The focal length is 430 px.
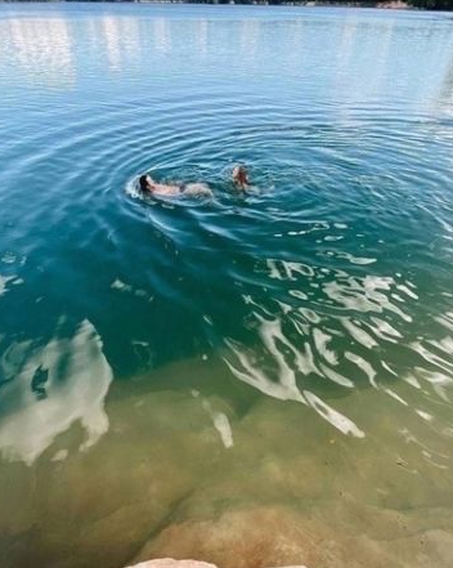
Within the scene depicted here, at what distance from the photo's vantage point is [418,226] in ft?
32.7

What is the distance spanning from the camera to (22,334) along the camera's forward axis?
7039mm

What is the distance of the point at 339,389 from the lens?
6.09m

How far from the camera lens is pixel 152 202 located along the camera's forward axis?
11.0m

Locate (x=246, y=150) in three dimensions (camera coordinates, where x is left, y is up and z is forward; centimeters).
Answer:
(-66, 446, 1451)

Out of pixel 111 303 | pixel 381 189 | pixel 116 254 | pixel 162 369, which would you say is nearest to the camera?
pixel 162 369

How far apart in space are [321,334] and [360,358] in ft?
2.43

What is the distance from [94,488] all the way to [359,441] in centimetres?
329

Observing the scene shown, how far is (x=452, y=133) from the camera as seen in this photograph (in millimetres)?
16383

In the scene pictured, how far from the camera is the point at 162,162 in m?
13.8

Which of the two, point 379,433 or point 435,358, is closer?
point 379,433

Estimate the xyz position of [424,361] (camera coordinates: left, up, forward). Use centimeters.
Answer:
(-297, -117, 649)

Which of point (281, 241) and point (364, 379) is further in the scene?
point (281, 241)

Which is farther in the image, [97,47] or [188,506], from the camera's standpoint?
[97,47]

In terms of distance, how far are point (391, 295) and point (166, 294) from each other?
4.11m

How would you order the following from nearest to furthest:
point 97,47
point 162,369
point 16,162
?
point 162,369, point 16,162, point 97,47

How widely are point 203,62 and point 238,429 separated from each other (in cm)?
3214

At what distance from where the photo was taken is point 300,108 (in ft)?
63.5

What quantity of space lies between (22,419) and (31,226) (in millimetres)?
5875

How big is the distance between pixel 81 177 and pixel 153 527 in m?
10.7

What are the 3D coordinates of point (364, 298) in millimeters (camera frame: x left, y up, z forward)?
(-2481, -261, 7762)

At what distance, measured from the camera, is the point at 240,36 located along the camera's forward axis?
50359mm

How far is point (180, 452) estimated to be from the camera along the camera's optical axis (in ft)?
17.5
